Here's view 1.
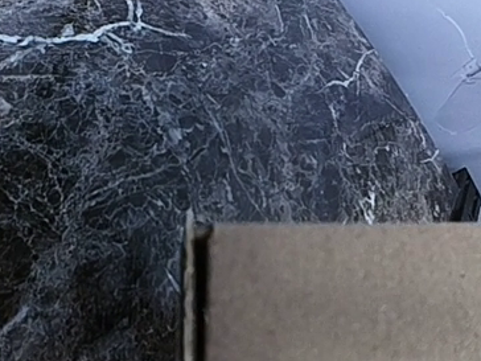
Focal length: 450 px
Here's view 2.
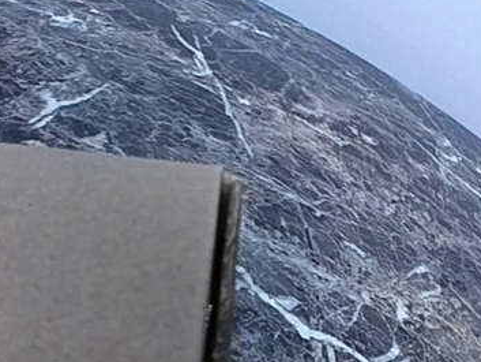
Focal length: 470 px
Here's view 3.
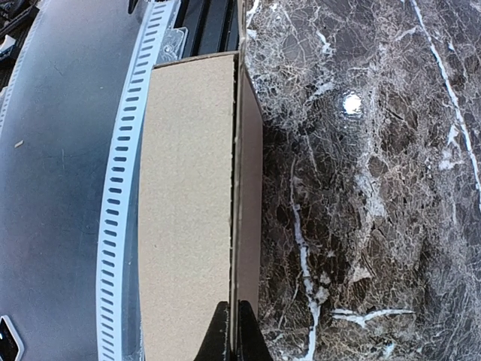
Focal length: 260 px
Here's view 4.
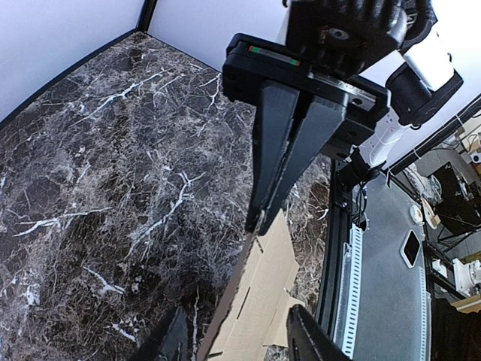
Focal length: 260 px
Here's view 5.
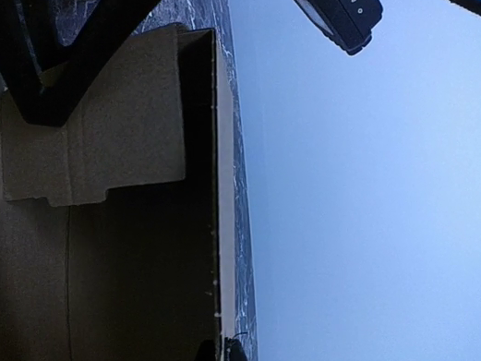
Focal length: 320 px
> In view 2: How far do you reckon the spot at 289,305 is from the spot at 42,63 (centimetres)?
22.4
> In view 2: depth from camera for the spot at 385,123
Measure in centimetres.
40.9
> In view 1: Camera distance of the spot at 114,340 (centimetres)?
20.2
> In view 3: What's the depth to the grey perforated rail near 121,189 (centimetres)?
24.2
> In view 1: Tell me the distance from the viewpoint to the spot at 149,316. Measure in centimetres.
22.1
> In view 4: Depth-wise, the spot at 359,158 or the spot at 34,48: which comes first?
spot at 34,48
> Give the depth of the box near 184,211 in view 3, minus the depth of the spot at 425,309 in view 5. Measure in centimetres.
-44.1
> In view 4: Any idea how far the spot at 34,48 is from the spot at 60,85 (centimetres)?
11.0
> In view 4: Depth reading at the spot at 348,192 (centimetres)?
66.9
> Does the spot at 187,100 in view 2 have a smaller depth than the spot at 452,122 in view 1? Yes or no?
yes
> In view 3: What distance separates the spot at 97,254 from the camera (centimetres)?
24.3
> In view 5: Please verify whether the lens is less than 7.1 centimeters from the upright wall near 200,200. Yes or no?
no
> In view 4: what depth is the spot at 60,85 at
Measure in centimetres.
44.8
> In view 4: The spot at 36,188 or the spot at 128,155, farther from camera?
spot at 128,155
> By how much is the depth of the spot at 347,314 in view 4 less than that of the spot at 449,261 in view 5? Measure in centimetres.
7.1
